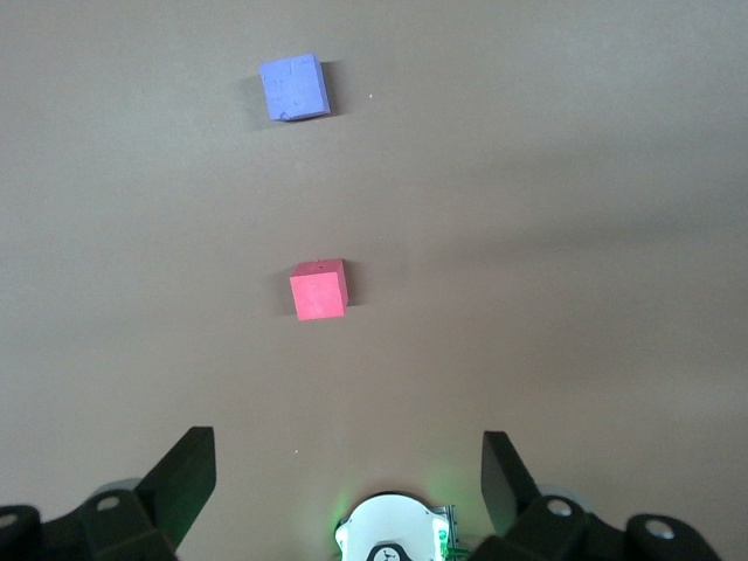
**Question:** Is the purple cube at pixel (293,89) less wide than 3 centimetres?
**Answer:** No

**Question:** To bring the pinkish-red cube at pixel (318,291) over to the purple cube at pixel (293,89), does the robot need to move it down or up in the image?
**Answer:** up

